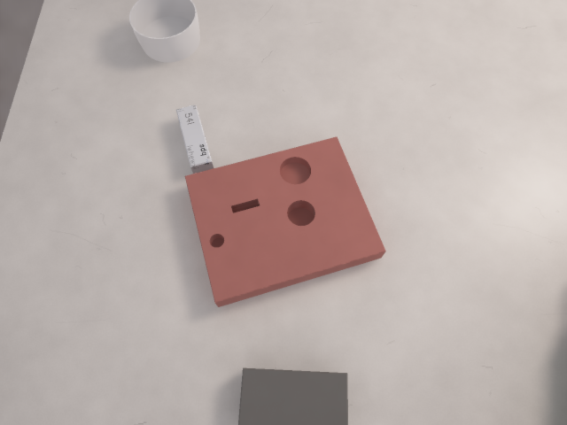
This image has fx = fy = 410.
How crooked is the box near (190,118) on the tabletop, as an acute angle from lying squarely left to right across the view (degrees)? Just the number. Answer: 73
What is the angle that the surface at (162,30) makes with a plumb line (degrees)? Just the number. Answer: 90
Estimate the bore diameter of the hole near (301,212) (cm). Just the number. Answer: 2.1
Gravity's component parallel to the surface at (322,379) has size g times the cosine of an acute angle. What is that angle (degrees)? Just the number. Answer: 90
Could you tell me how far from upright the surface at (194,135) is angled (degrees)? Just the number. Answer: 90
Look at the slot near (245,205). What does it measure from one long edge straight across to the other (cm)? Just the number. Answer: 0.6
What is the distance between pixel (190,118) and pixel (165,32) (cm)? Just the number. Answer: 11.5
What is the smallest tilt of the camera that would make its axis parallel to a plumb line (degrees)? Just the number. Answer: 24
